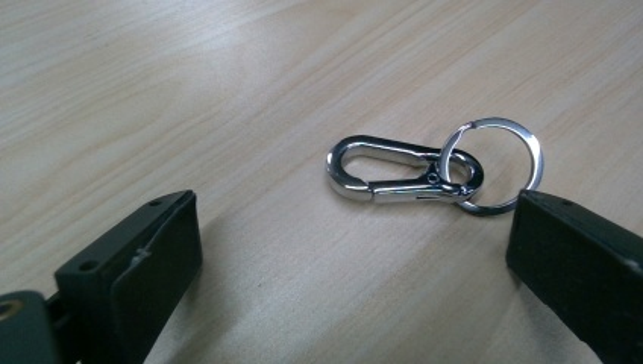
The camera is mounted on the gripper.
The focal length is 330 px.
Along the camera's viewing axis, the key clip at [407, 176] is 11 cm out.
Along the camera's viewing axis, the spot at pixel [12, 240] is 10 cm out.
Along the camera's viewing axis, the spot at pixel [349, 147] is 11 cm out.
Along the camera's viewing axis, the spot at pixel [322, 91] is 13 cm out.
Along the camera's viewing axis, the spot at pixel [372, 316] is 9 cm out.
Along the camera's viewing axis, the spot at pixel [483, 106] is 12 cm out.
